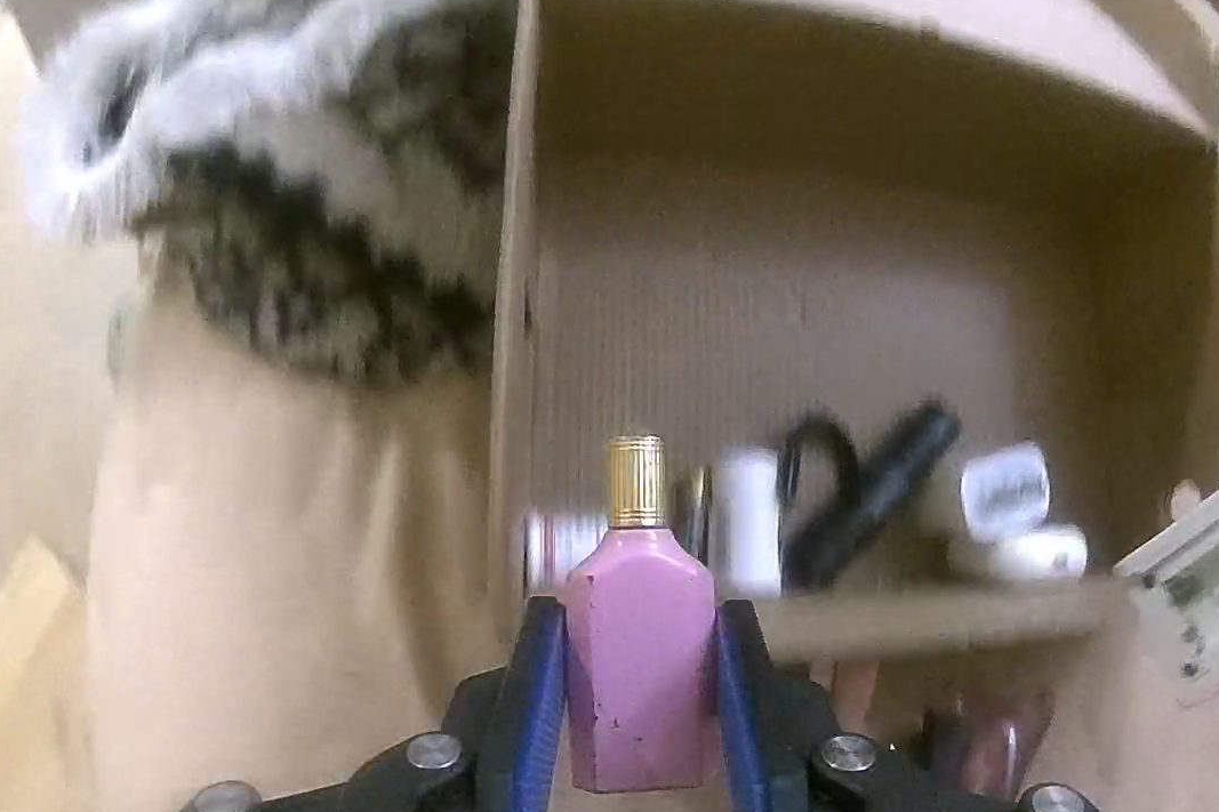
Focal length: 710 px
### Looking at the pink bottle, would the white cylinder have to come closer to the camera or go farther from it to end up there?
Closer.

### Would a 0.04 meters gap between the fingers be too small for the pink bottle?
No.

